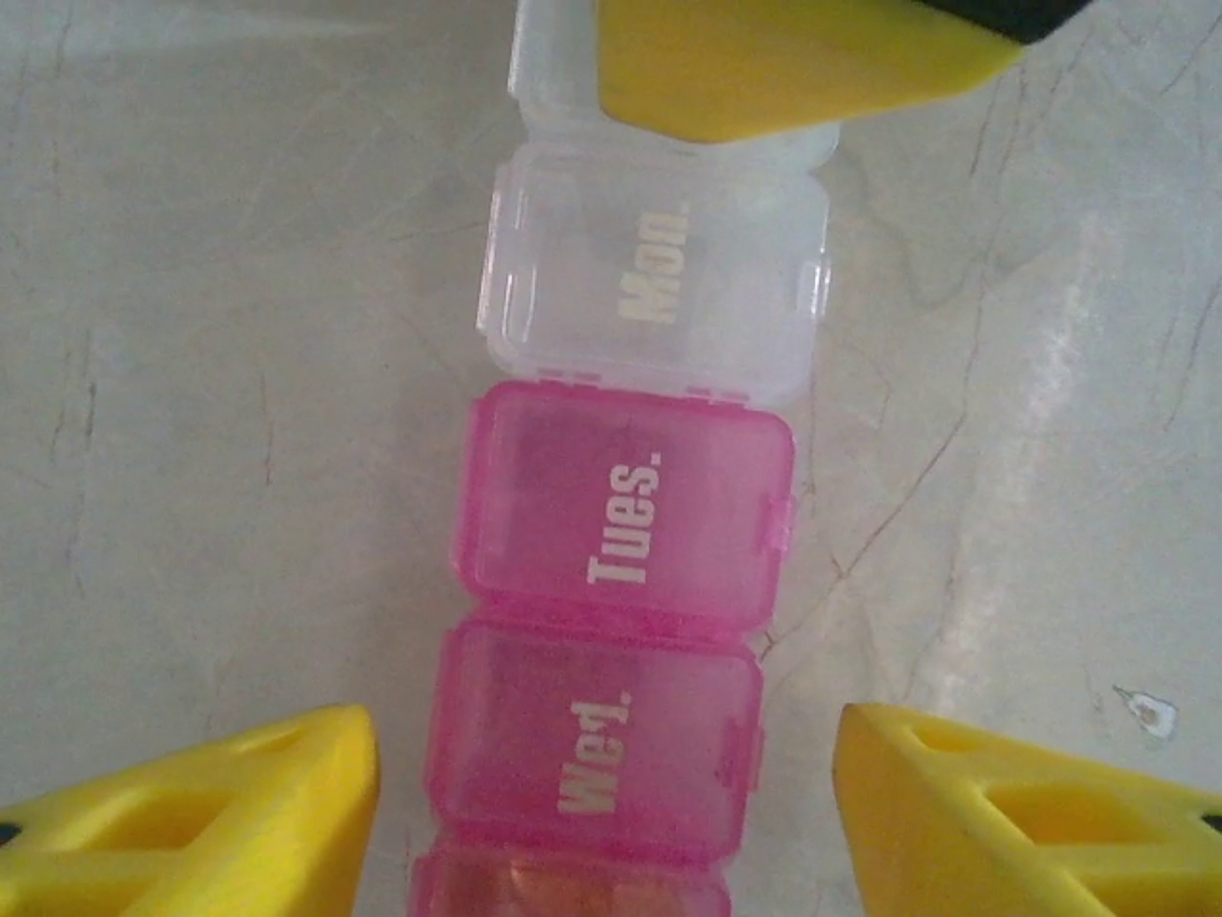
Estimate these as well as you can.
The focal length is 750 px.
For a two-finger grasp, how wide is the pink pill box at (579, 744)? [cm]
2.7
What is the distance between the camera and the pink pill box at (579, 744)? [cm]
9.3
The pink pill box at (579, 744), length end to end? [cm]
4.1
